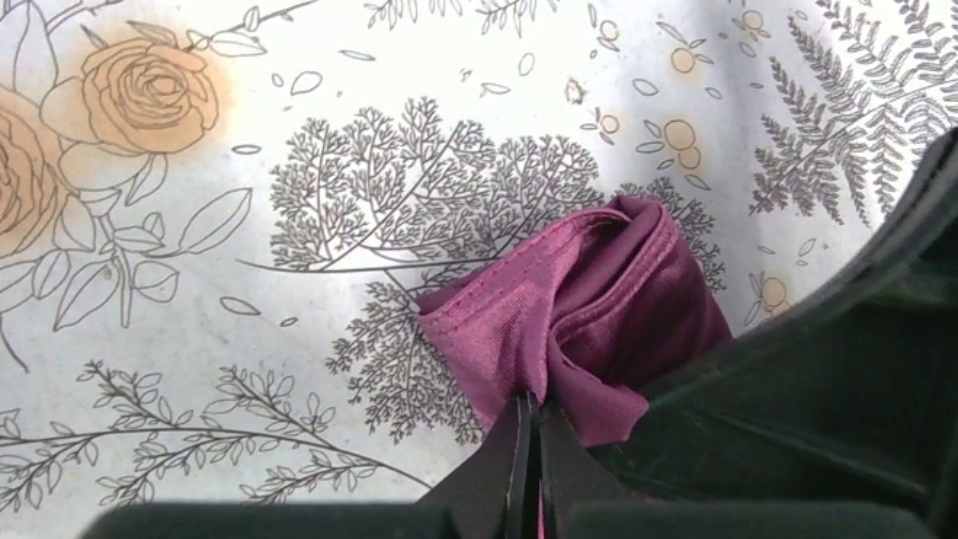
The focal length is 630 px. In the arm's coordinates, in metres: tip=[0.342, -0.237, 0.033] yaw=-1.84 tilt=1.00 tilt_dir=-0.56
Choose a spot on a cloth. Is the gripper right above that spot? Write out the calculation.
Cloth: at (586, 313)
Where the gripper would land: (504, 401)
Gap right in the picture ≈ 0.010 m
Gap up in the picture ≈ 0.023 m
Picture right, in the arm's axes = (cos(yaw), sin(yaw)) = (cos(-1.84), sin(-1.84)) = (-0.266, -0.964)
Picture up, in the arm's axes = (-sin(yaw), cos(yaw)) = (0.964, -0.266)
Move = gap right · picture right + gap up · picture up = 0.010 · (-0.266, -0.964) + 0.023 · (0.964, -0.266) = (0.020, -0.016) m
Goal = tip + move = (0.342, -0.237) + (0.020, -0.016) = (0.362, -0.253) m
Distance to move = √(0.020² + (-0.016)²) = 0.026 m
Lined up (within 0.02 m)? 0.026 ≥ 0.02, so no
